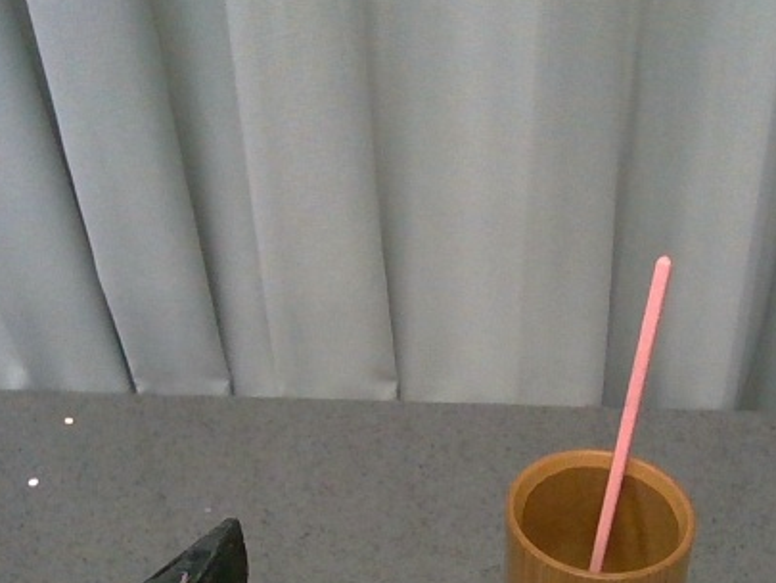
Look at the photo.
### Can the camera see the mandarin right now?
no

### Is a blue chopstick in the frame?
no

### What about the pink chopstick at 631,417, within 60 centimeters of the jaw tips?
yes

